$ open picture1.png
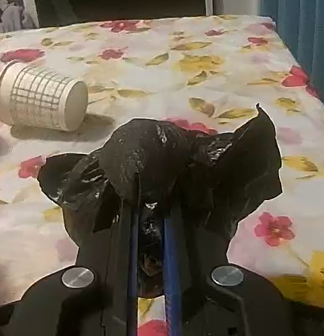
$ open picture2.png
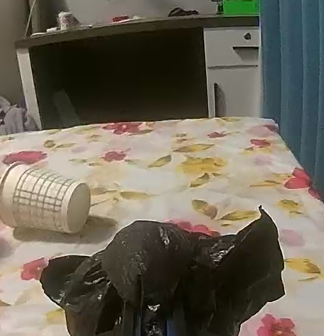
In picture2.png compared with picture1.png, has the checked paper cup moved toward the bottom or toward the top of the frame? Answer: Toward the bottom
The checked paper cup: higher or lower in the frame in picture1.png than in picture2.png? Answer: Higher
